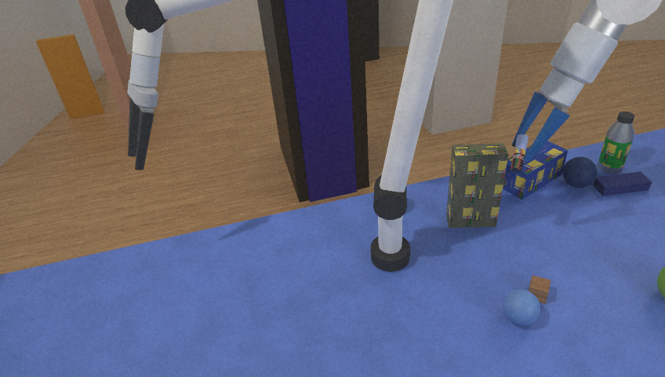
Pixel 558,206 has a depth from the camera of 102.9 cm.
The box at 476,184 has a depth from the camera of 93.4 cm.
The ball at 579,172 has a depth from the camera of 103.2 cm.
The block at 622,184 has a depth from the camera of 104.0 cm.
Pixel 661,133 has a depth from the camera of 121.8 cm.
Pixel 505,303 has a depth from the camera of 79.7 cm.
